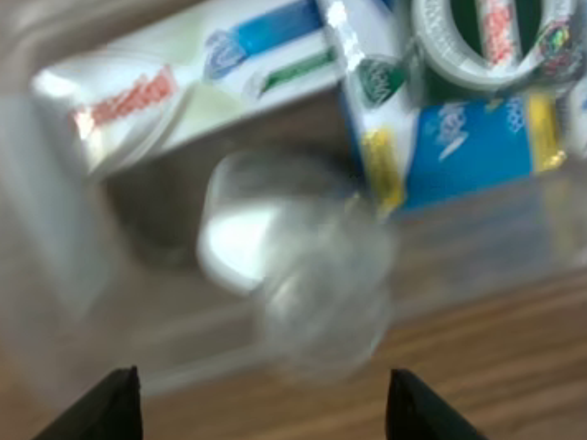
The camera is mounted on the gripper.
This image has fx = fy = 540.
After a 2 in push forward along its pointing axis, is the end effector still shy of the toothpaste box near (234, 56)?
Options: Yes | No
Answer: Yes
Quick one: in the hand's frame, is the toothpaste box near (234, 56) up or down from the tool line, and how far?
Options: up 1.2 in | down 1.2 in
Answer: up 1.2 in
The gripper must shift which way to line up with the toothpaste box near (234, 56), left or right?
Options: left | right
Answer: left
